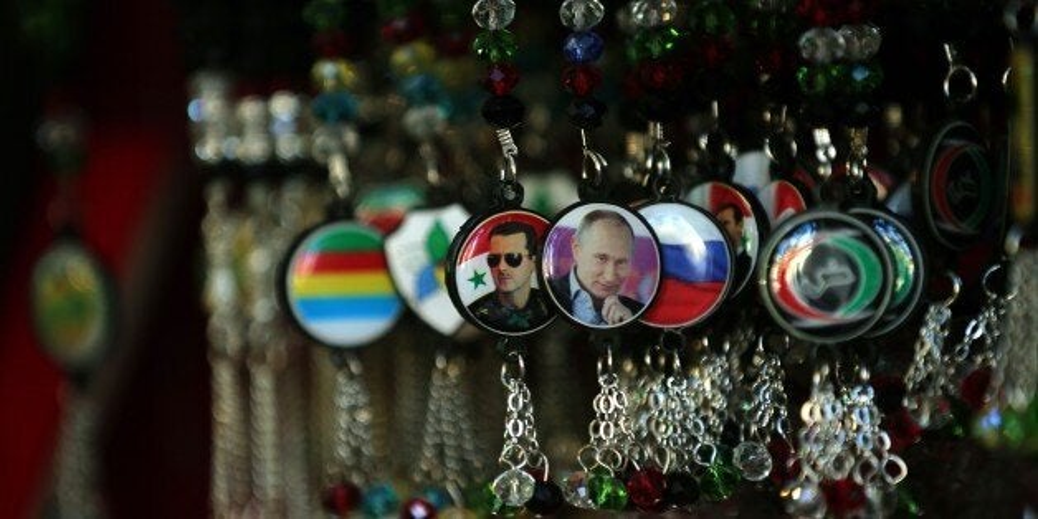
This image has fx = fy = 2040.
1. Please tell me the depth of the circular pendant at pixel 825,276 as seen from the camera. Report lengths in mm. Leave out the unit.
401
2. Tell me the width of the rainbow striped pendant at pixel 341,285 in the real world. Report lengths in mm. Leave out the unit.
25
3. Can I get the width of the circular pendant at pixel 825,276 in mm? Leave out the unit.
27
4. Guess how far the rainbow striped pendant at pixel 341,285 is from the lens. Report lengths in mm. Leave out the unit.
475
